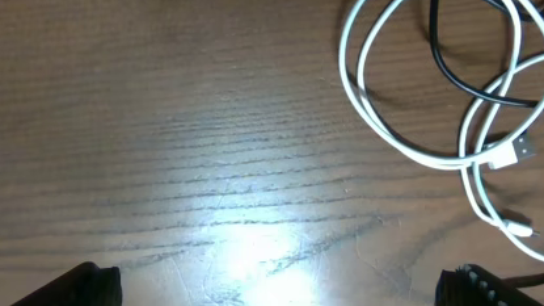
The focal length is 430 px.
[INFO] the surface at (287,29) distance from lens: 197 millimeters.
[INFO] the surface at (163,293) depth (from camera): 233 millimeters.
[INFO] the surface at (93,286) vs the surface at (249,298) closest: The surface at (93,286).
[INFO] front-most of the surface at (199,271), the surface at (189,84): The surface at (189,84).
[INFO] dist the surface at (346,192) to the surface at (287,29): 90 millimeters.
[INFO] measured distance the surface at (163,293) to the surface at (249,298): 47 millimeters.
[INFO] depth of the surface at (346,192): 227 millimeters.
